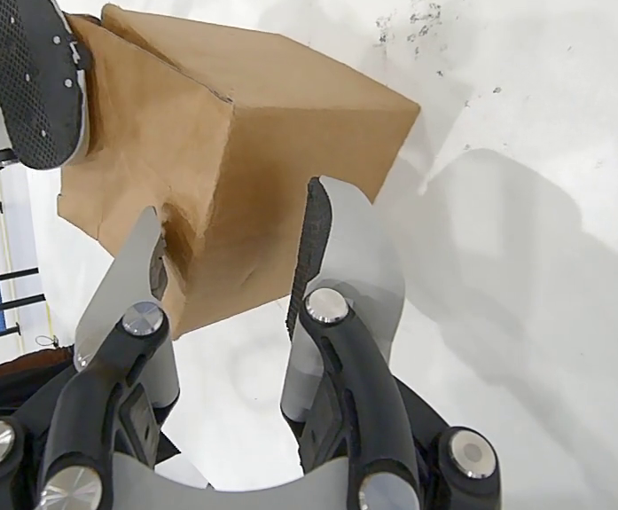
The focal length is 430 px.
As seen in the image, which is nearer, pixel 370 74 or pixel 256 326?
pixel 370 74

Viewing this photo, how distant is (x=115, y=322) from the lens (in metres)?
0.087

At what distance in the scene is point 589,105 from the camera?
0.112 metres

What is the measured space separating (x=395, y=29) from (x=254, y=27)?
0.251 feet

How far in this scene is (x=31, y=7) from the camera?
0.374ft

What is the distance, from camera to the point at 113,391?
72mm

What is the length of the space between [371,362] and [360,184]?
80 millimetres

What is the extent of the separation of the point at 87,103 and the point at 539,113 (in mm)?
139

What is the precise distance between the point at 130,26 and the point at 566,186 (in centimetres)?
13.3

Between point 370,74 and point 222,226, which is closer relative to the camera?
point 222,226

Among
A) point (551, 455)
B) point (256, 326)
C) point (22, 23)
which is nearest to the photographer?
point (22, 23)

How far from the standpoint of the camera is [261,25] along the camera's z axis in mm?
183

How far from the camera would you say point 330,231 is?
10.4cm

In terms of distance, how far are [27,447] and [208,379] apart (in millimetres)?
218

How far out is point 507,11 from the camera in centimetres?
11.8

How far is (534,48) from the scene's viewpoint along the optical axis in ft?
0.381

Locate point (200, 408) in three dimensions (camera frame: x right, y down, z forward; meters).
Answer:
(-0.078, 0.106, 0.298)

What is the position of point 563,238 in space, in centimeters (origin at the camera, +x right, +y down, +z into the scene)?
(6.8, -0.4, 12.4)

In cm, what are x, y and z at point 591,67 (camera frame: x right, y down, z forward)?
(7.1, -4.7, 10.9)

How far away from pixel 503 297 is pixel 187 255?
3.80 inches

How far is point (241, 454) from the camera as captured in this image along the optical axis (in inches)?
10.61

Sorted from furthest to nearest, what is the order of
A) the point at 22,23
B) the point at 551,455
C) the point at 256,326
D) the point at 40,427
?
the point at 256,326, the point at 551,455, the point at 22,23, the point at 40,427

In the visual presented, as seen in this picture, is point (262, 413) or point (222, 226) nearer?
point (222, 226)
